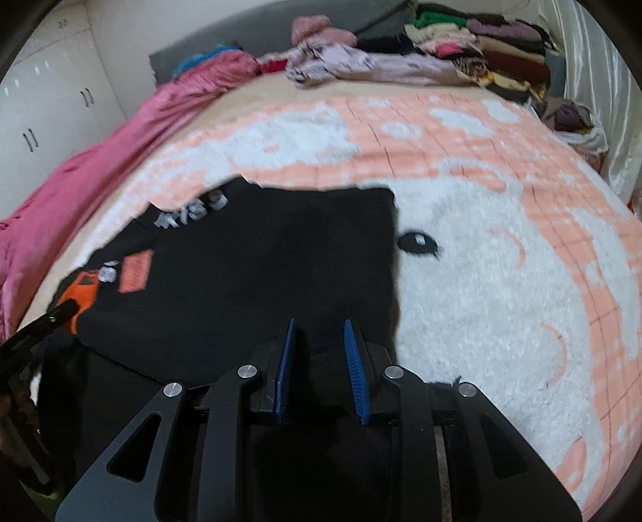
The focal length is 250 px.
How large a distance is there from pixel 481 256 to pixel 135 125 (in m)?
0.936

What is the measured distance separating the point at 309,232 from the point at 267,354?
0.348 ft

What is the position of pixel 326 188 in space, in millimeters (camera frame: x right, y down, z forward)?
(7, -67, 212)

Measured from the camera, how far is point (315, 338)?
5.14 inches

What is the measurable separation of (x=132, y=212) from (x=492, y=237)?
0.490 meters

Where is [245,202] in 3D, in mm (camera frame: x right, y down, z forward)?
(-70, -59, 220)

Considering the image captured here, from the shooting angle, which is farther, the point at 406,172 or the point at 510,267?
the point at 406,172

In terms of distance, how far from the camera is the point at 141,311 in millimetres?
168

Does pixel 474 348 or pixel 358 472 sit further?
pixel 474 348

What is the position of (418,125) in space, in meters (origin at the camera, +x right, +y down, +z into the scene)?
(0.150, -0.211, 0.308)

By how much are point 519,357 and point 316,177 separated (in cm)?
24.1

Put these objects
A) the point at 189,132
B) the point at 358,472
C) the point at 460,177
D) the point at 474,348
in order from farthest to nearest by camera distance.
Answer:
1. the point at 189,132
2. the point at 460,177
3. the point at 474,348
4. the point at 358,472

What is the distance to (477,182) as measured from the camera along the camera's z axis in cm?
20.0

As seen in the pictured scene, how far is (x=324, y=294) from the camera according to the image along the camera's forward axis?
0.147m

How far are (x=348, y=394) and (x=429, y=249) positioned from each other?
0.117 meters

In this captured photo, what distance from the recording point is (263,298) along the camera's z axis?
0.155 metres

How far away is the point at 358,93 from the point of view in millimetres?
481

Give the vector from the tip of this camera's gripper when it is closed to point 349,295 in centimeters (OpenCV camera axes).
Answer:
(1.7, -1.8, 1.4)

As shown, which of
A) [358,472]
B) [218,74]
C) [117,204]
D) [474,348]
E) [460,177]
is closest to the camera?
[358,472]

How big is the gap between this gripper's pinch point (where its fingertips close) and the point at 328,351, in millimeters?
12

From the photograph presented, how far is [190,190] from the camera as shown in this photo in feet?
0.980

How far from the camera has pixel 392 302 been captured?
137mm

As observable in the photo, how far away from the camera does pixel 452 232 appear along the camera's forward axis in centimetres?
17.2

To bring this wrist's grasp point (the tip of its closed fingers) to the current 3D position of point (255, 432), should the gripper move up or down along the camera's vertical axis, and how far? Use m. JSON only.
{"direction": "down", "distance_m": 0.050}

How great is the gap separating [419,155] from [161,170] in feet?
1.574

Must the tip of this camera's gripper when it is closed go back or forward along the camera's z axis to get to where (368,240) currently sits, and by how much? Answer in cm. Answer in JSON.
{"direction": "forward", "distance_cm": 3.4}

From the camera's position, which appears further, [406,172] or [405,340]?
[406,172]
